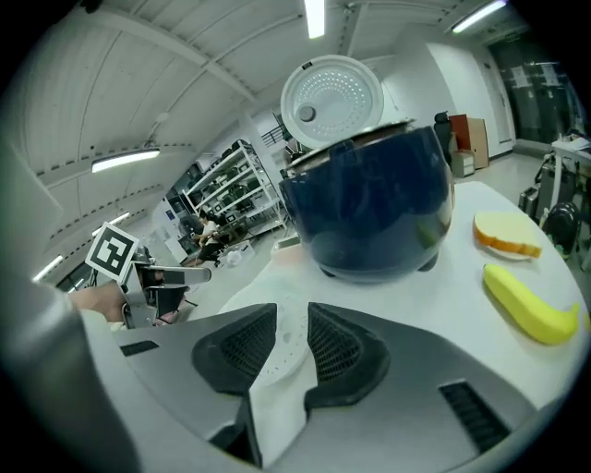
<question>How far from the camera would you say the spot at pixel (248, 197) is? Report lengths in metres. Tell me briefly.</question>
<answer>Close to 2.94 m.</answer>
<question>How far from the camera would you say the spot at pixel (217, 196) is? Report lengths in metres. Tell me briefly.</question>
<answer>Close to 3.10 m.</answer>
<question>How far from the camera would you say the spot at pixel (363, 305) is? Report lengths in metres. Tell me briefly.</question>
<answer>Close to 0.19 m.</answer>
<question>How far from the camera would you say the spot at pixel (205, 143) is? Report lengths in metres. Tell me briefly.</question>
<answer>Close to 2.75 m.</answer>
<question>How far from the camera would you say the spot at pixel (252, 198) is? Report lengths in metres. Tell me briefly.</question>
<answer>Close to 2.91 m.</answer>
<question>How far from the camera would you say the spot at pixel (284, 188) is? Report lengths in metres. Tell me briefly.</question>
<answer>Close to 0.20 m.</answer>
